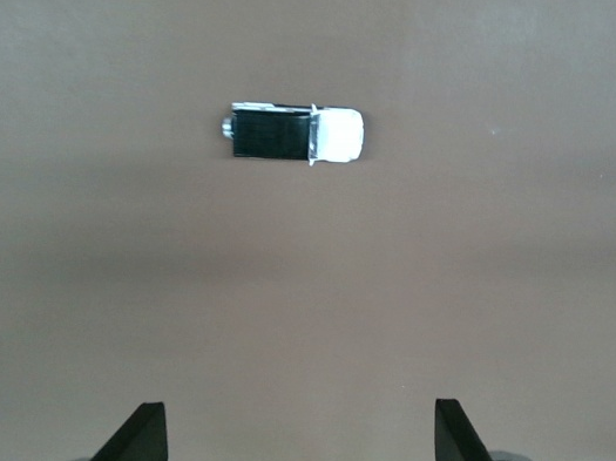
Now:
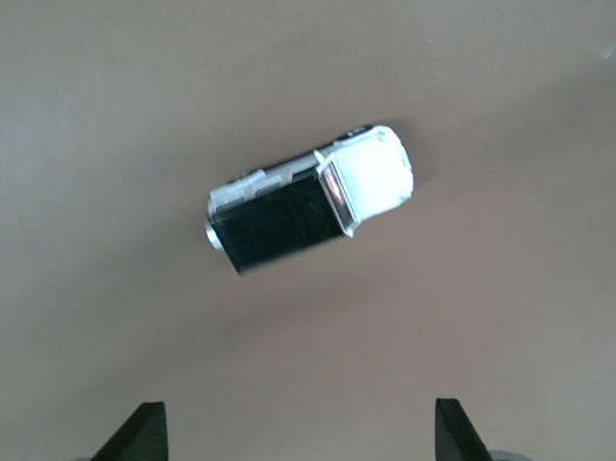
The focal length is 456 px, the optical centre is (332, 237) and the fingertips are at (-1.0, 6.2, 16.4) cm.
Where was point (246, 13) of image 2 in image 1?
[307, 9]
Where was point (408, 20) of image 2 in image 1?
[395, 60]
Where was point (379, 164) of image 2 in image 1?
[345, 130]
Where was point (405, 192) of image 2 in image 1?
[353, 156]
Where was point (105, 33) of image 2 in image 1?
out of view
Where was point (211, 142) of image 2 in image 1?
[249, 73]
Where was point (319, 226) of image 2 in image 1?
[296, 149]
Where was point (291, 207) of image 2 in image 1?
[286, 129]
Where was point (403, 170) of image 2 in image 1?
[357, 141]
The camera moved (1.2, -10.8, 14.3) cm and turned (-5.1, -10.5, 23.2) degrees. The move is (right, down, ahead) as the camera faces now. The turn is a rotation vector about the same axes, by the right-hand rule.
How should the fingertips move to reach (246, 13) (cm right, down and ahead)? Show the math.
Match in image 1: (307, 9)
Lens distortion: small
With the camera's turn undone = (307, 9) rotated by (5.1, 10.5, -23.2) degrees = (290, -27)
Parallax in x = 290 - 246 = 44 px
Pixels from centre = 290 - 332 = -42 px
Depth = (focal length · move right - pixels from centre · move ahead) / parallax = (456 · 1.2 - (-42) · 14.3) / 44 = (547.2 - (-600.6)) / 44 = 1147.8 / 44 = 26.1 cm
Right of the camera = (x - centre x) · depth / focal length = (246 - 332) · 26.1 / 456 = -4.9 cm
Down from the camera = (y - centre y) · depth / focal length = (13 - 237) · 26.1 / 456 = -12.8 cm
Offset = (right, down, depth) - fingertips = (-4.9, -12.8, 26.1) - (-1.0, 6.2, 16.4) = (-3.9, -19.0, 9.7) cm
Would the fingertips close on that exact spot? no
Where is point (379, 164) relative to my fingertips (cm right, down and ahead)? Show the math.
Match in image 1: (345, 130)
Lens distortion: small
With the camera's turn undone = (345, 130) rotated by (5.1, 10.5, -23.2) degrees = (375, 72)
Parallax in y = 72 - 164 = -92 px
Pixels from centre = 72 - 237 = -165 px
Depth = (focal length · move down - pixels from centre · move ahead) / parallax = (456 · (-10.8) - (-165) · 14.3) / (-92) = (-4924.8 - (-2359.5)) / (-92) = -2565.3 / (-92) = 27.9 cm
Right of the camera = (x - centre x) · depth / focal length = (379 - 332) · 27.9 / 456 = 2.9 cm
Down from the camera = (y - centre y) · depth / focal length = (164 - 237) · 27.9 / 456 = -4.5 cm
Offset = (right, down, depth) - fingertips = (2.9, -4.5, 27.9) - (-1.0, 6.2, 16.4) = (3.9, -10.7, 11.5) cm
Would the fingertips close on that exact spot? no
